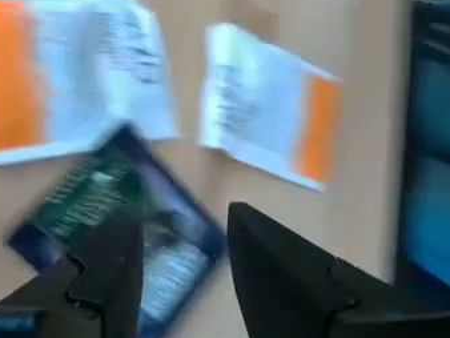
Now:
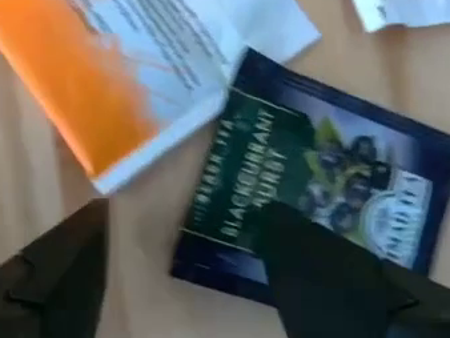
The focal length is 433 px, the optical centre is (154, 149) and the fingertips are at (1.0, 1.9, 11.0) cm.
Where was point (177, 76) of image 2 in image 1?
[75, 114]
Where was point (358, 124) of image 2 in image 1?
[178, 201]
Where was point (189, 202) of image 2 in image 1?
[40, 201]
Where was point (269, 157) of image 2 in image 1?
[110, 195]
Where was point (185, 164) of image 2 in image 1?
[52, 173]
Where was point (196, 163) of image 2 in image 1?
[57, 177]
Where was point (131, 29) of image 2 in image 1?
[60, 70]
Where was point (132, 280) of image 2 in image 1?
out of view
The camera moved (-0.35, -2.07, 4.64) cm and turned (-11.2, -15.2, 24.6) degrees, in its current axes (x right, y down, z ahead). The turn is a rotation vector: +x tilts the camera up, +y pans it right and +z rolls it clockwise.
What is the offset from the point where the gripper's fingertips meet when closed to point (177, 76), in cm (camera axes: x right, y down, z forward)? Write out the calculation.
Match in image 1: (75, 114)
Lens distortion: small
With the camera's turn undone = (75, 114) rotated by (11.2, 15.2, -24.6) degrees = (161, 42)
Parallax in y = 42 - 76 = -34 px
Pixels from centre = 42 - 149 = -107 px
Depth = (focal length × move down - pixels from centre × move ahead) / parallax = (433 × (-2.07) - (-107) × 4.64) / (-34) = (-896.31 - (-496.48)) / (-34) = -399.83 / (-34) = 11.8 cm
Right of the camera = (x - centre x) × depth / focal length = (177 - 154) × 11.8 / 433 = 0.6 cm
Down from the camera = (y - centre y) × depth / focal length = (76 - 149) × 11.8 / 433 = -2.0 cm
From the fingertips = (right, down, depth) - fingertips = (0.6, -2.0, 11.8) - (1.0, 1.9, 11.0) = (-0.4, -3.9, 0.8) cm
Between the fingers? no
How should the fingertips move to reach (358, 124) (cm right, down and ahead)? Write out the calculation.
Match in image 1: (178, 201)
Lens distortion: small
With the camera's turn undone = (178, 201) rotated by (11.2, 15.2, -24.6) degrees = (297, 78)
Parallax in x = 297 - 358 = -61 px
Pixels from centre = 297 - 154 = 143 px
Depth = (focal length × move right - pixels from centre × move ahead) / parallax = (433 × (-0.35) - 143 × 4.64) / (-61) = (-151.55 - 663.52) / (-61) = -815.07 / (-61) = 13.4 cm
Right of the camera = (x - centre x) × depth / focal length = (358 - 154) × 13.4 / 433 = 6.3 cm
Down from the camera = (y - centre y) × depth / focal length = (124 - 149) × 13.4 / 433 = -0.8 cm
From the fingertips = (right, down, depth) - fingertips = (6.3, -0.8, 13.4) - (1.0, 1.9, 11.0) = (5.3, -2.7, 2.4) cm
Between the fingers? no
